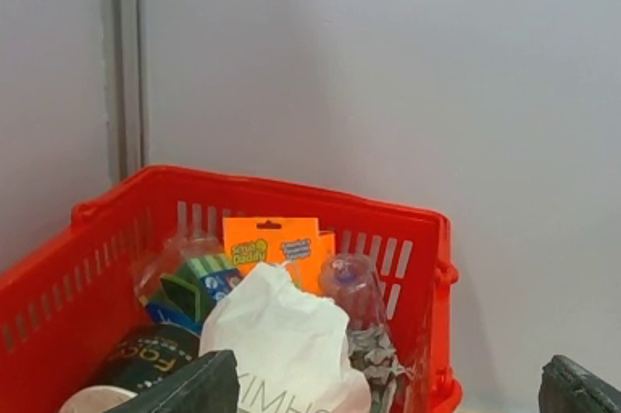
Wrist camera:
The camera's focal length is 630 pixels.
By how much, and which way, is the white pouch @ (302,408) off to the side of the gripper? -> left 52 millimeters
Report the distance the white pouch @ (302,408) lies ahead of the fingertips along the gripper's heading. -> 117 millimeters
